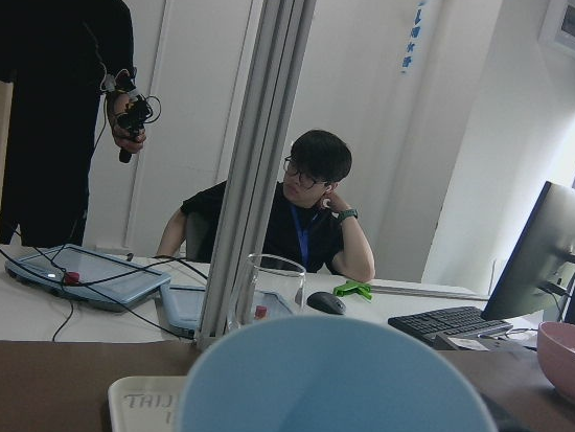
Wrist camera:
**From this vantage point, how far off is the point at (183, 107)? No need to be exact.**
Close to 2.4 m.

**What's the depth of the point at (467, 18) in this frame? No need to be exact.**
2.4 m, roughly.

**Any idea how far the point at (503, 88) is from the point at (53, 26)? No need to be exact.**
I'd say 2.0 m.

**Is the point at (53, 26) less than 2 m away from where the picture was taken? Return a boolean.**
true

